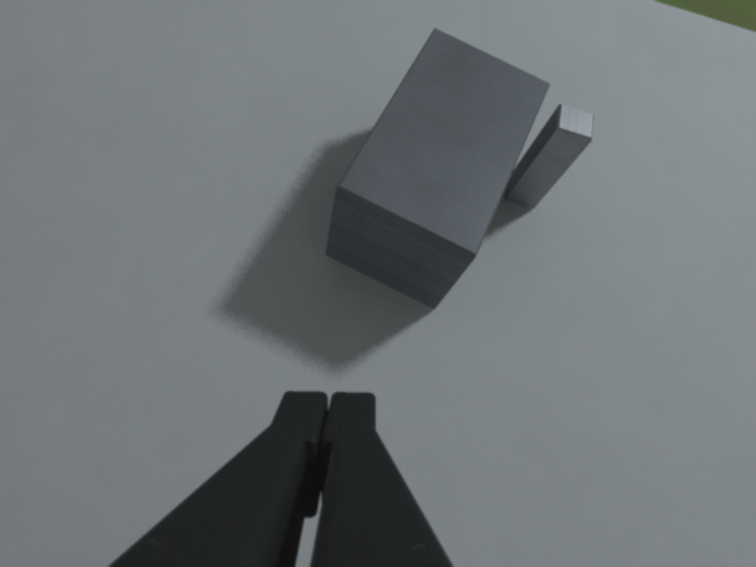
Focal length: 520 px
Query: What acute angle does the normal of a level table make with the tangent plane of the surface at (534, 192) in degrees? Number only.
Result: 0
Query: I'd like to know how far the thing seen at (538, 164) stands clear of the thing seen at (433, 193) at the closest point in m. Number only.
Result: 0.007
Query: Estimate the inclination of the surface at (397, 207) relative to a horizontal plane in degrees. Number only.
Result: 1
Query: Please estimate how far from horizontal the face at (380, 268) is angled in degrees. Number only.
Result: 90
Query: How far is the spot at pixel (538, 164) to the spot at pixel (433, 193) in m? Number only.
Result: 0.070
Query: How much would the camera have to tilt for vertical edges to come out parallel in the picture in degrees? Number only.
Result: 65
